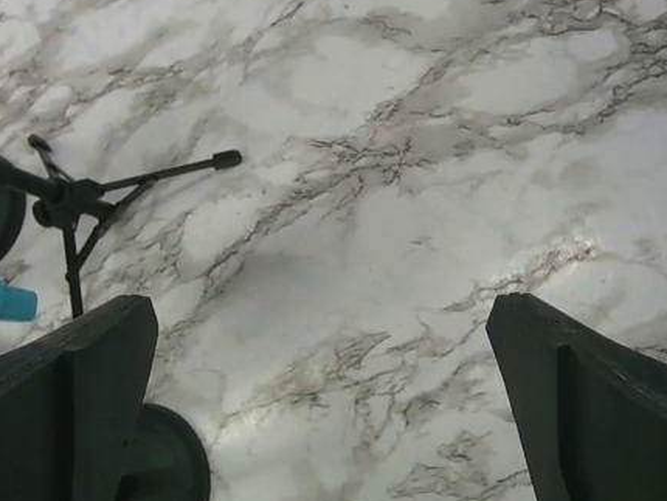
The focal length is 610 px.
the spot at pixel x=320, y=354 depth (from camera) - 17 in
less depth (the spot at pixel x=208, y=104 vs the spot at pixel x=131, y=414) - the spot at pixel x=131, y=414
depth of the spot at pixel x=404, y=270 - 16 in
